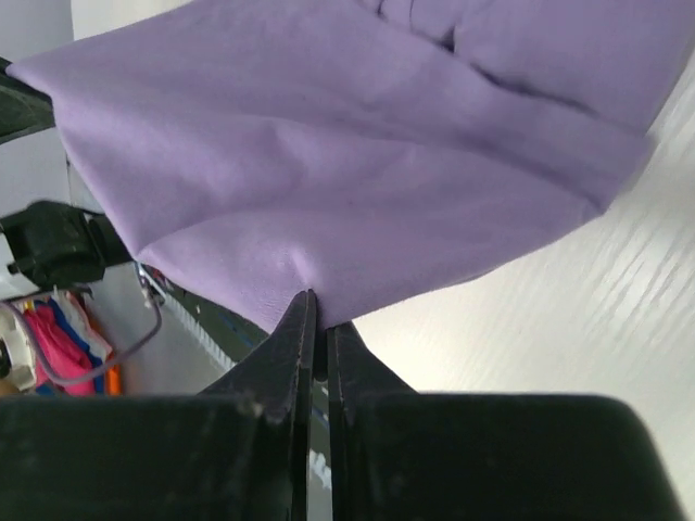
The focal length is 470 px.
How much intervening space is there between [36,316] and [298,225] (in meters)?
0.852

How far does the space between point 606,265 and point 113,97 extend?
24.3 cm

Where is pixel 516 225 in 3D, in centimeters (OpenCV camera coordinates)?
(6.7, -1.4, 19.0)

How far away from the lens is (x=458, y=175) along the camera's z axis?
0.681 feet

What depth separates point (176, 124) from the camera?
0.209 metres

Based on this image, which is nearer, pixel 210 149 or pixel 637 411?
pixel 210 149

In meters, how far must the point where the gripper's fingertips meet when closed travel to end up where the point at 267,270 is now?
0.026

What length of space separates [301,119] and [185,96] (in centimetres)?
5.7

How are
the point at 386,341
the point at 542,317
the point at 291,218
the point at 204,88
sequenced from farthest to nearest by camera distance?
the point at 386,341 → the point at 542,317 → the point at 204,88 → the point at 291,218

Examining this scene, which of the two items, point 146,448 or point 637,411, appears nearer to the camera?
point 146,448

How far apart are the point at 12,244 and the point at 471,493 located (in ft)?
1.817

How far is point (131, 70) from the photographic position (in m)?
0.229

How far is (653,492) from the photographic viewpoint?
0.101 ft

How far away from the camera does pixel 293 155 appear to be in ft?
0.674

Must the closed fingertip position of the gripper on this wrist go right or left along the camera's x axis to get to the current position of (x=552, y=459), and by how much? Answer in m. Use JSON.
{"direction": "right", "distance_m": 0.021}

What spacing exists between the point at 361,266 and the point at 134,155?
0.125 meters

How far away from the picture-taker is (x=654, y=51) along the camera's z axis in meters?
0.184

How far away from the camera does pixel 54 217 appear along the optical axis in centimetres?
48.5

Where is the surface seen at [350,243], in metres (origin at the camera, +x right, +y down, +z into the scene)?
(0.001, -0.006, 0.162)

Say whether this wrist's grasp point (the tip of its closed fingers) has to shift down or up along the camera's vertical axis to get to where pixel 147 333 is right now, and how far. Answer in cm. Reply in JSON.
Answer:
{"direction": "down", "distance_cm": 9.1}

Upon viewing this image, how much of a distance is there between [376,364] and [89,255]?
487 mm

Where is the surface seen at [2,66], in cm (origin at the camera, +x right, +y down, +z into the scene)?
(-17.0, -9.5, 22.4)

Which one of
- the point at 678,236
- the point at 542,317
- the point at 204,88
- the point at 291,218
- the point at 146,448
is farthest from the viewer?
the point at 542,317

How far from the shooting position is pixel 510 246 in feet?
0.599

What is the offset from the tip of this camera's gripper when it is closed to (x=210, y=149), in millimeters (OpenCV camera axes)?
(-53, -66, 54)

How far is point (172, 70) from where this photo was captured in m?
0.232
